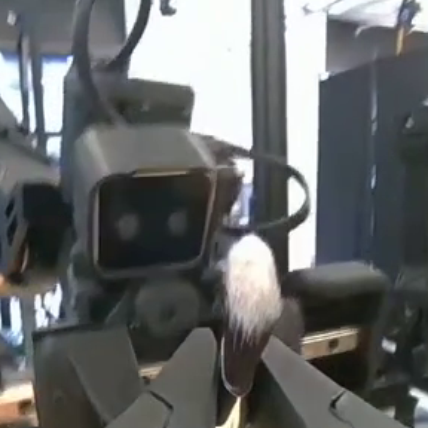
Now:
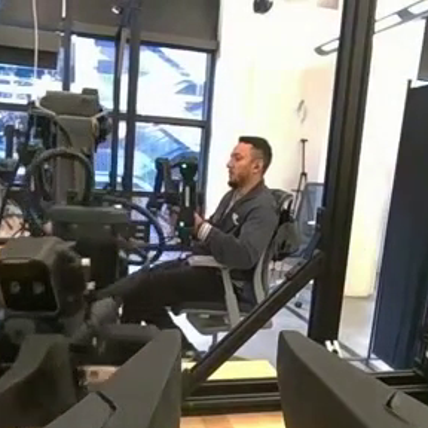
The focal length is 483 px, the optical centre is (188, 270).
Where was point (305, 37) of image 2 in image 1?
[216, 37]
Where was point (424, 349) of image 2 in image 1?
[383, 340]
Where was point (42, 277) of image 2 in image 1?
moved
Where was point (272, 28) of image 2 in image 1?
[181, 31]
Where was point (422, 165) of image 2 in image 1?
[343, 154]
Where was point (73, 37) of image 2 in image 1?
out of view
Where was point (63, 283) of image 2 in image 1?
moved
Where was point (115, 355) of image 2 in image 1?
moved
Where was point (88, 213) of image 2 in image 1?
moved
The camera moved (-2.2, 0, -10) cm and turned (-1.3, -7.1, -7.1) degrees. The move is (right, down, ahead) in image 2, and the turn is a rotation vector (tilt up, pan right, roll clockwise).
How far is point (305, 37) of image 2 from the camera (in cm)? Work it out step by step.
In image 1: (216, 37)
Lens distortion: small
With the camera's turn undone = (216, 37) rotated by (1.3, 7.1, 7.1) degrees = (308, 28)
Shift in y = 28 - 37 = -9 px, too small to triangulate
Depth ≈ 410.2 cm
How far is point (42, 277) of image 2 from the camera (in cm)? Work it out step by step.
In image 1: it moved, so can't triangulate
Depth ≈ 31.2 cm
